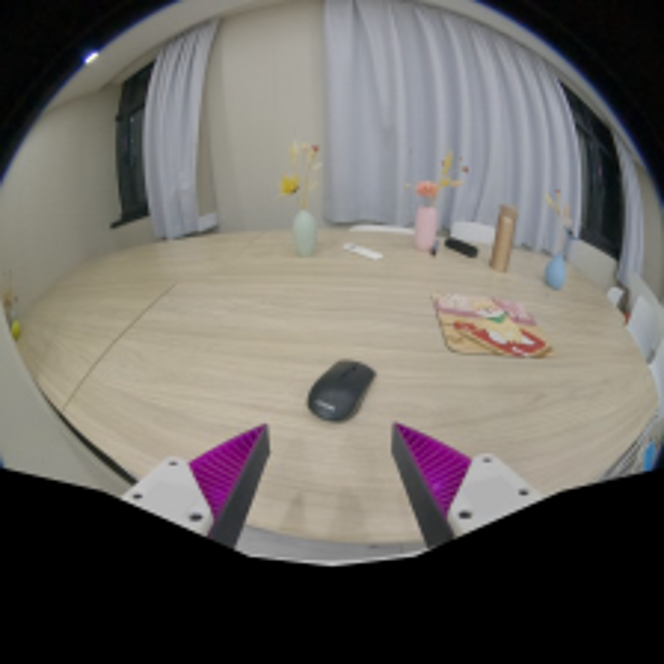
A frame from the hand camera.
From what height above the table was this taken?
267 mm
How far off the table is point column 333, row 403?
25 mm
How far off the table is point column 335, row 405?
24 mm
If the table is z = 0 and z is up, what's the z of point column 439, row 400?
0 mm
